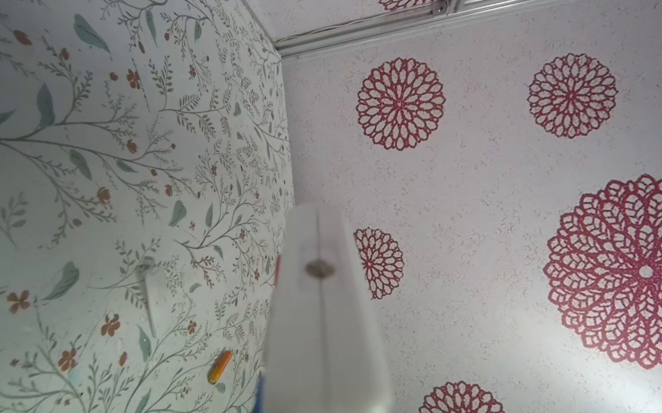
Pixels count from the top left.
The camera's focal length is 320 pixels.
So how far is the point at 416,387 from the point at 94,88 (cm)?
84.1 centimeters
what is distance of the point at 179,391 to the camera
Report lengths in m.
0.304 meters
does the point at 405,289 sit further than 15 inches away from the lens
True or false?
True
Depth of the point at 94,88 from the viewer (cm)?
24.3 centimeters
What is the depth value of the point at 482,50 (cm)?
75.4 centimeters
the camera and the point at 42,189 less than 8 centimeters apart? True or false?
False
